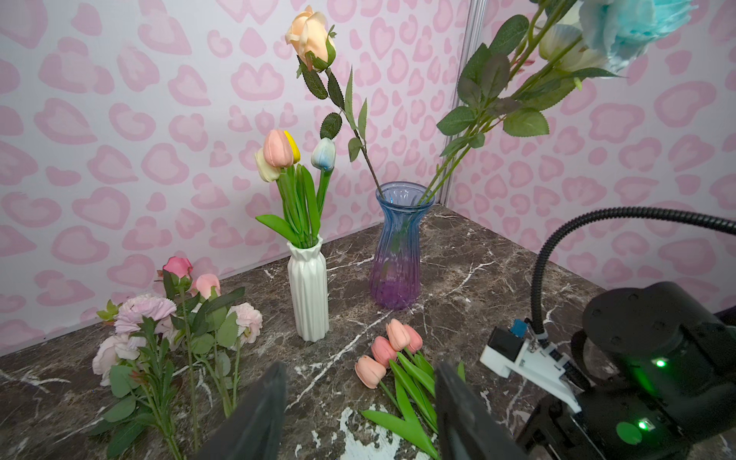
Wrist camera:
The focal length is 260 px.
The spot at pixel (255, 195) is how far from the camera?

60 centimetres.

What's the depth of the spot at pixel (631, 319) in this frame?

19 centimetres.

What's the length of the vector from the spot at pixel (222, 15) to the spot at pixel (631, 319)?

65 centimetres.

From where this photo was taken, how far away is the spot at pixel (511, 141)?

74 centimetres.

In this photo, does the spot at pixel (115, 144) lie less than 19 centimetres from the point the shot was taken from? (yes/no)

No.

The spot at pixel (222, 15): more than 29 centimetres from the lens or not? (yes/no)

Yes.

